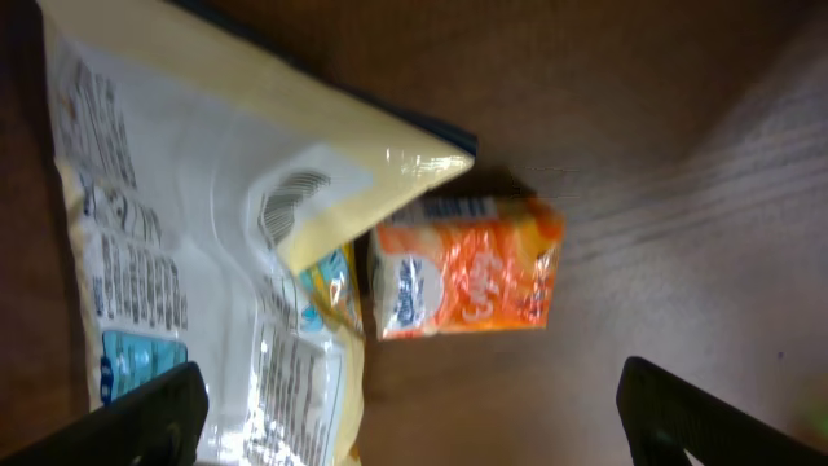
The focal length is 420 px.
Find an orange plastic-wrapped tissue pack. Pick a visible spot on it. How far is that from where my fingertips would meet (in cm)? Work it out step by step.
Where the fingertips would meet: at (410, 382), depth ≈ 9.5 cm
Orange plastic-wrapped tissue pack: at (463, 251), depth ≈ 15.9 cm
Ahead = object depth - fingertip depth = 15.9 - 9.5 = 6.4 cm
Right of the fingertips ≈ 1.9 cm
Down from the fingertips ≈ -2.7 cm
Total distance = √(ahead² + right² + down²) = √(6.4² + 1.9² + (-2.7)²) = 7.2 cm
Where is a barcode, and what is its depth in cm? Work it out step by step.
Location: (303, 183)
Edges: (263, 232), (311, 172)
Span in the image = √((311 - 263)² + (232 - 172)²) = 77 px
Actual span ≈ 2.1 cm
Distance from the camera = focal length × actual span / span in the image = 420 × 2.1 / 77 = 11.5 cm
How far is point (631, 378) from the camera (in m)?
0.09
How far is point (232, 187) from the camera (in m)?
0.10
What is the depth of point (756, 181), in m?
0.19
